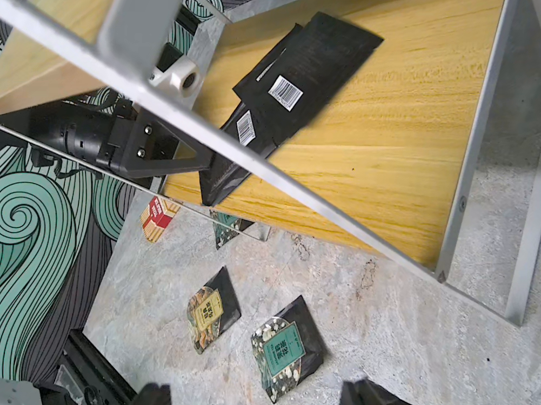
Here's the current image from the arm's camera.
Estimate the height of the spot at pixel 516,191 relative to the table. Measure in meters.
0.000 metres.

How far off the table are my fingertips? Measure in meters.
0.267 metres.

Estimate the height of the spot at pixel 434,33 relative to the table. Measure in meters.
0.161 metres.

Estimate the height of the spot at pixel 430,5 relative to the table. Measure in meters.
0.160 metres.

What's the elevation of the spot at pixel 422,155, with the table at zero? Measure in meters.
0.162 metres.

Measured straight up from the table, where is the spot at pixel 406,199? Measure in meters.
0.162 metres.

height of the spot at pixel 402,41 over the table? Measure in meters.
0.161 metres.

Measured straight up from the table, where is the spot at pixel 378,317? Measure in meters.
0.000 metres.

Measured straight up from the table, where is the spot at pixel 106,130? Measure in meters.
0.230 metres.

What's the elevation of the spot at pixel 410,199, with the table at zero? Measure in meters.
0.162 metres.

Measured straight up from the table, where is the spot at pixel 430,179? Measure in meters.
0.161 metres.

